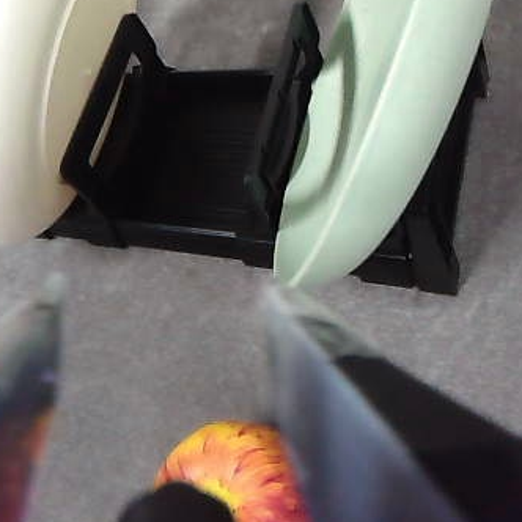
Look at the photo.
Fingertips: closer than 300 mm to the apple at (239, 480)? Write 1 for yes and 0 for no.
1
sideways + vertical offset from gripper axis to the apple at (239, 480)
right: 26 mm, down: 121 mm
